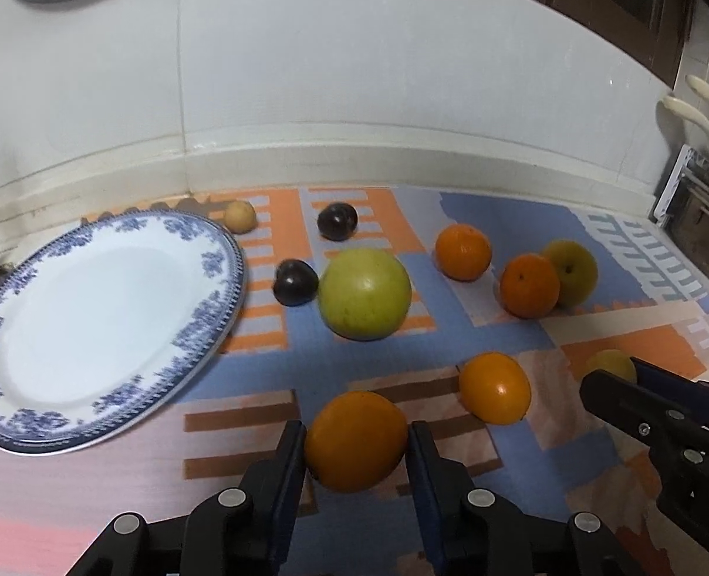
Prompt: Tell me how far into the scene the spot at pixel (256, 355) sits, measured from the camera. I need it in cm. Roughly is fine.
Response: approximately 18 centimeters

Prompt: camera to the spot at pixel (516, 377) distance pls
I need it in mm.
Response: approximately 150 millimeters

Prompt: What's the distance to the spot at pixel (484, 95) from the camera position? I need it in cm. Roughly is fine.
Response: approximately 33 centimeters

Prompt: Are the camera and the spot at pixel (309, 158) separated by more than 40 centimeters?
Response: no

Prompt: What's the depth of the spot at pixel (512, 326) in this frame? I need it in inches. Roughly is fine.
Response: approximately 8 inches

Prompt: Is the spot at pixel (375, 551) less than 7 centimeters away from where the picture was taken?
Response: no

